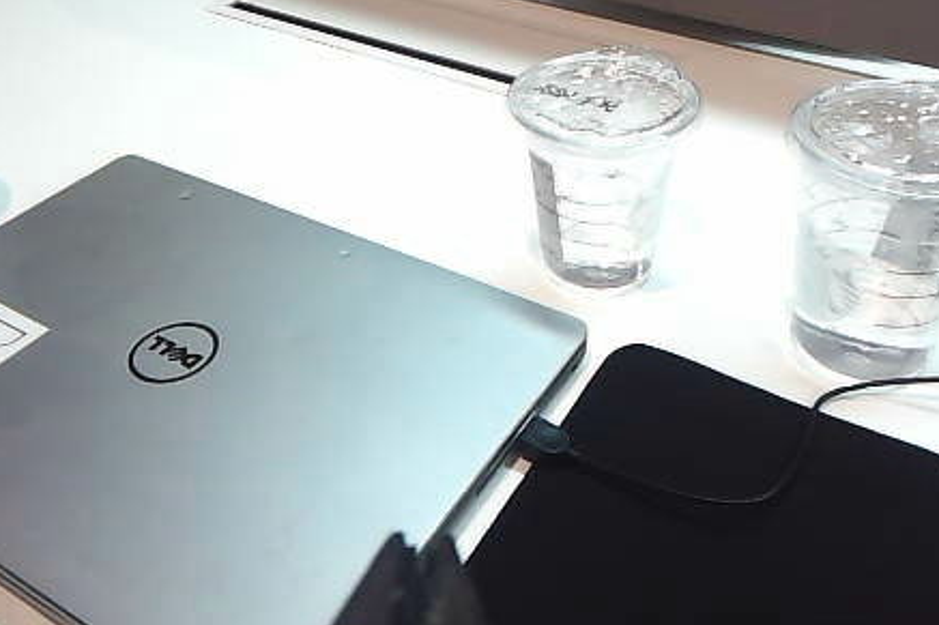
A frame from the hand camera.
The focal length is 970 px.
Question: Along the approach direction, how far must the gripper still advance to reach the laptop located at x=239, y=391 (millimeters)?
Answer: 261 mm

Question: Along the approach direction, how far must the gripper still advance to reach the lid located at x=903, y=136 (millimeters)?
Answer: 311 mm

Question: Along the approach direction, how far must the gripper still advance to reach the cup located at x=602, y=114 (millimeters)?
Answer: 354 mm

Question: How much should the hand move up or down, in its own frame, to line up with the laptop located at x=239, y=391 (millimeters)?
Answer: 220 mm down

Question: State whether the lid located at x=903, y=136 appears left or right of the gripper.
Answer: Right

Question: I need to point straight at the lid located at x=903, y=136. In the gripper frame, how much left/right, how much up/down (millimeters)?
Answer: 167 mm right and 115 mm down

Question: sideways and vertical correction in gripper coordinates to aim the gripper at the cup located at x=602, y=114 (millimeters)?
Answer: 42 mm right and 127 mm down

